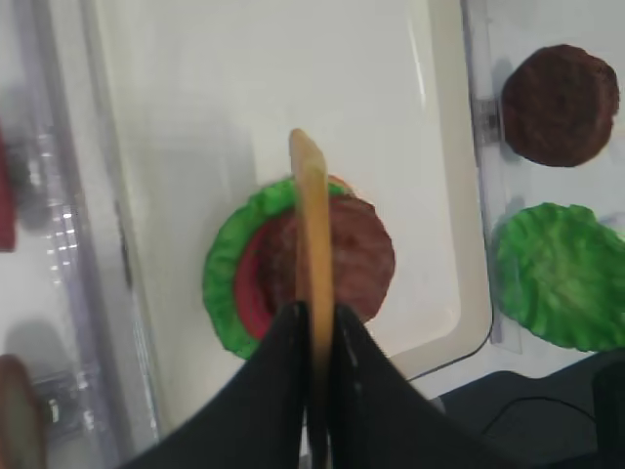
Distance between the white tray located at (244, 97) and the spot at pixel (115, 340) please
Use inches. 6.5 inches
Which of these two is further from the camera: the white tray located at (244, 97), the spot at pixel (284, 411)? the white tray located at (244, 97)
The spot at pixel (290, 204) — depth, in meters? 0.297 meters
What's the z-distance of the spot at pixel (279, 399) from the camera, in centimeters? 7.7 centimeters
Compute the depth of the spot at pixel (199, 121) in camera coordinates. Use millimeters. 298 millimeters
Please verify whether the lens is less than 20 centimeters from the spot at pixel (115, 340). no
